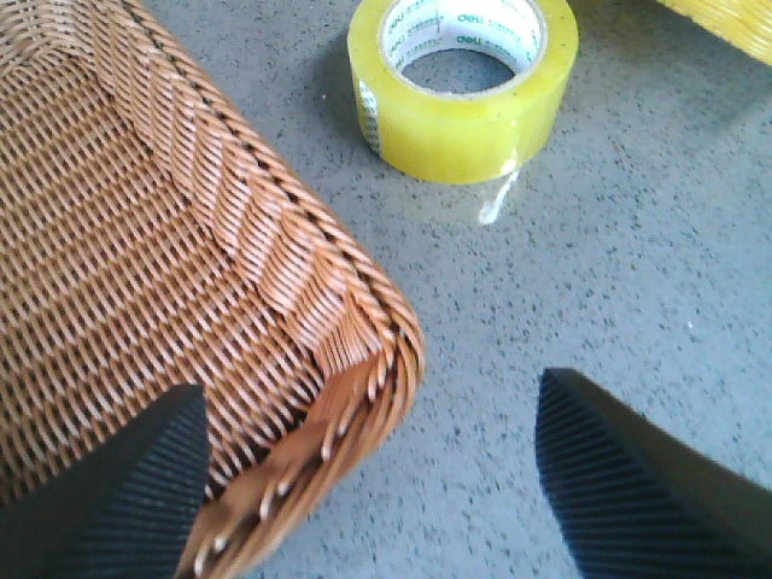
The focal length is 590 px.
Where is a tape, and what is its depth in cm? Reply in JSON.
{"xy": [446, 138], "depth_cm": 28.0}
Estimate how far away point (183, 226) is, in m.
0.295
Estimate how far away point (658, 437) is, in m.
0.084
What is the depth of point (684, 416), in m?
0.251
